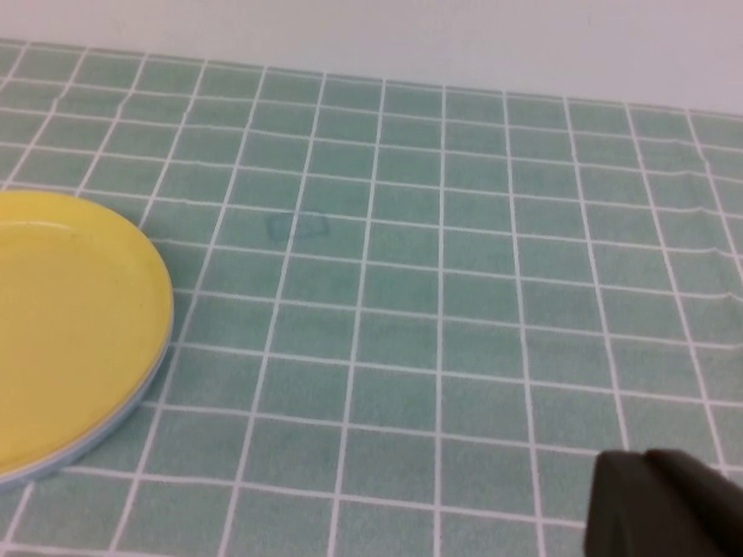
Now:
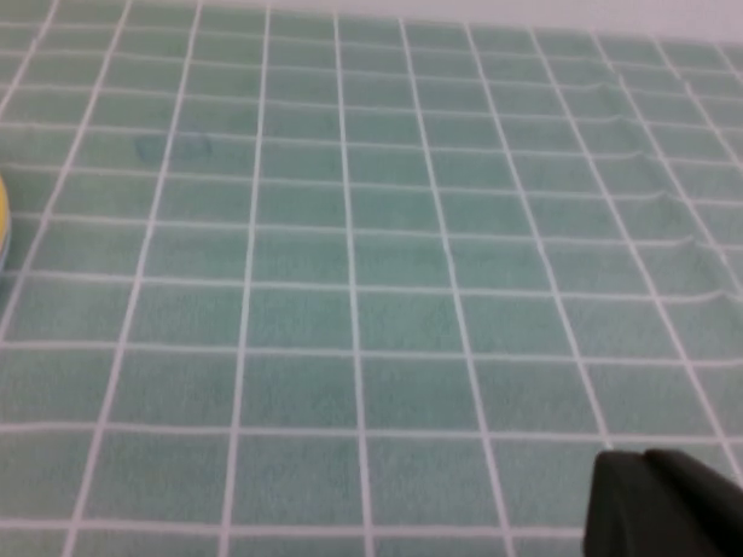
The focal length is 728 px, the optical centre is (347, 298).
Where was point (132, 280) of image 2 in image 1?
[261, 355]
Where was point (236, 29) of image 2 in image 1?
[354, 104]
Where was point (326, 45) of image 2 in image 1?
[433, 122]
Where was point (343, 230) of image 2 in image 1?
[435, 316]
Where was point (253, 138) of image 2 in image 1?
[363, 219]
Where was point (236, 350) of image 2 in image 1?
[341, 425]
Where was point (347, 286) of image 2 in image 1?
[434, 371]
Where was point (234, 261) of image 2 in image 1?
[343, 341]
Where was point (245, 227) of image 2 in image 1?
[353, 309]
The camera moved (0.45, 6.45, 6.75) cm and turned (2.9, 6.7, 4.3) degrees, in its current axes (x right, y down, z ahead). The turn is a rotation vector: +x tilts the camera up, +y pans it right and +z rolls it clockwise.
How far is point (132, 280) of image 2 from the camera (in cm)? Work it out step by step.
In image 1: (261, 355)
Lens distortion: small
Corrected for the turn = (261, 355) rotated by (-2.9, -6.7, -4.3) degrees = (178, 404)
Shift in y = 404 - 280 = 124 px
Pixels from centre = 404 - 298 = 106 px
Depth = (focal length × move down - pixels from centre × move ahead) / shift = (728 × 6.45 - 106 × 6.75) / 124 = (4695.6 - 715.5) / 124 = 3980.1 / 124 = 32.1 cm
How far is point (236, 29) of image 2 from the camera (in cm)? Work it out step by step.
In image 1: (354, 104)
Lens distortion: small
Corrected for the turn = (354, 104) rotated by (-2.9, -6.7, -4.3) degrees = (256, 145)
Shift in y = 145 - 29 = 116 px
Pixels from centre = 145 - 298 = -153 px
Depth = (focal length × move down - pixels from centre × move ahead) / shift = (728 × 6.45 - (-153) × 6.75) / 116 = (4695.6 - (-1032.75)) / 116 = 5728.35 / 116 = 49.4 cm
